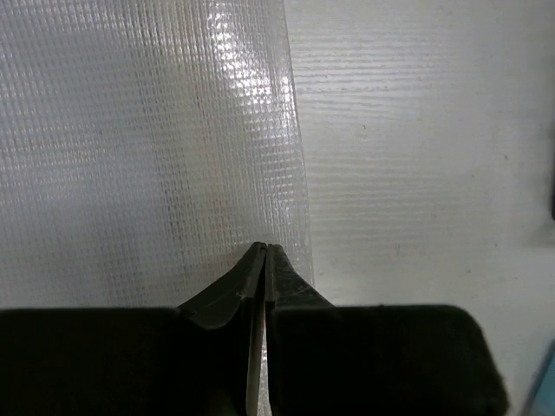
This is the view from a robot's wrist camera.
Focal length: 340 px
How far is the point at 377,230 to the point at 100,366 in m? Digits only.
0.155
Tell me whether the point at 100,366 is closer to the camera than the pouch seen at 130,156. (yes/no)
Yes
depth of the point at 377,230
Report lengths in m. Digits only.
0.171
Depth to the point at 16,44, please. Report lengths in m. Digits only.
0.134
